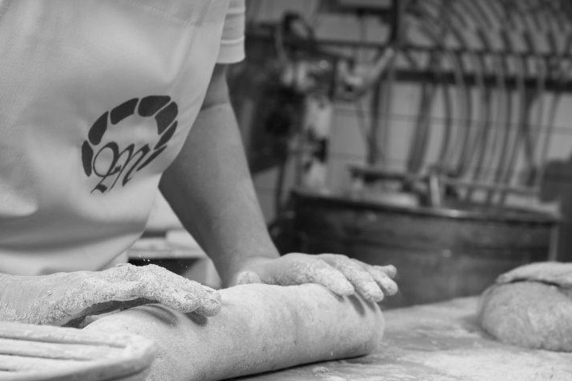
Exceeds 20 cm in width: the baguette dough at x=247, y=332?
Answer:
no
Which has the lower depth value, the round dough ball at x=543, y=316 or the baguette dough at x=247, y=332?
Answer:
the baguette dough
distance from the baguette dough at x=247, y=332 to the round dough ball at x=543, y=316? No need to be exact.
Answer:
40 cm
